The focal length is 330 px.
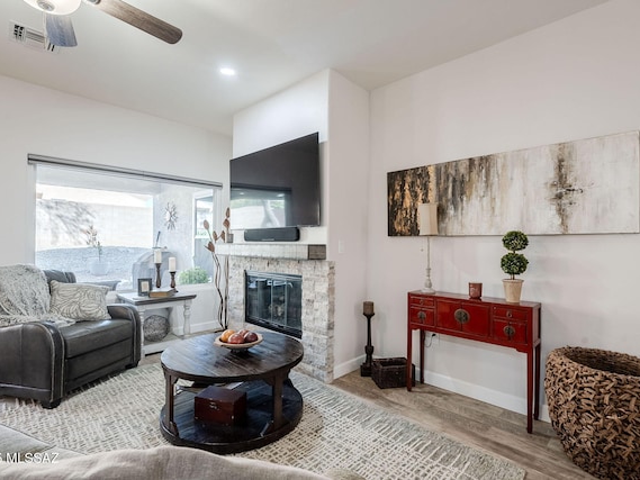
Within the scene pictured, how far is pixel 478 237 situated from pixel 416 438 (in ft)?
5.13

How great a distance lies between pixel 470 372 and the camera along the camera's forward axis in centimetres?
271

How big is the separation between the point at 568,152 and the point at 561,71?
592mm

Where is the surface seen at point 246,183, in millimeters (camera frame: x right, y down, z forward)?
(-830, -638, 3743)

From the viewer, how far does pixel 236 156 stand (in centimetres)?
412

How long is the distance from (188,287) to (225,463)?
4.40m

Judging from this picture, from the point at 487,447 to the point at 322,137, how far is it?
2.65 m

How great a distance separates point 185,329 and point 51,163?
227cm

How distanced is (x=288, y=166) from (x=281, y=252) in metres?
0.85

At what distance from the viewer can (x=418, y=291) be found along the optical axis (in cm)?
283

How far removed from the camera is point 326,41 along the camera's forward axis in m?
2.63

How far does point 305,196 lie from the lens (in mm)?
3111

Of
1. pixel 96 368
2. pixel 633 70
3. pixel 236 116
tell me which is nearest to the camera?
pixel 633 70

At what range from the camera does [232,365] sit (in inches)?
79.0

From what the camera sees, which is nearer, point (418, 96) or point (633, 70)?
point (633, 70)

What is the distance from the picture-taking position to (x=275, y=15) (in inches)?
92.4

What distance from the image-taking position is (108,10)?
1747 mm

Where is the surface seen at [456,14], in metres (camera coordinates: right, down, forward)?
(0.95, -1.57, 2.29)

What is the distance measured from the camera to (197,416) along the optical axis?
2.12m

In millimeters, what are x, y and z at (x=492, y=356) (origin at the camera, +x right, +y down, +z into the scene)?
(1359, 924, 2604)

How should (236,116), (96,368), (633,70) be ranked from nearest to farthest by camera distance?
(633,70) → (96,368) → (236,116)

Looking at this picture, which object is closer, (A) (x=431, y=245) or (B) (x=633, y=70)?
(B) (x=633, y=70)

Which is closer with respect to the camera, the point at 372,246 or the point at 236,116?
the point at 372,246
